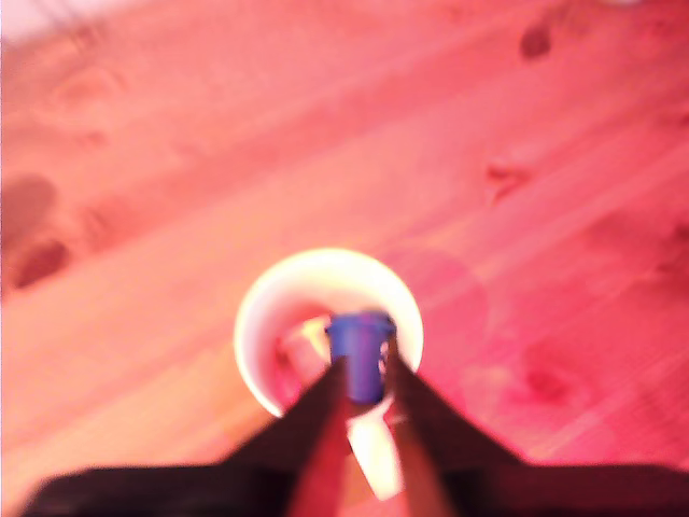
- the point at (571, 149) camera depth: 35.1 cm.
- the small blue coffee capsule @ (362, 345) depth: 21.8 cm.
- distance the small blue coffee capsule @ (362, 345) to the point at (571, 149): 23.5 cm.
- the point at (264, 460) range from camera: 8.1 cm.
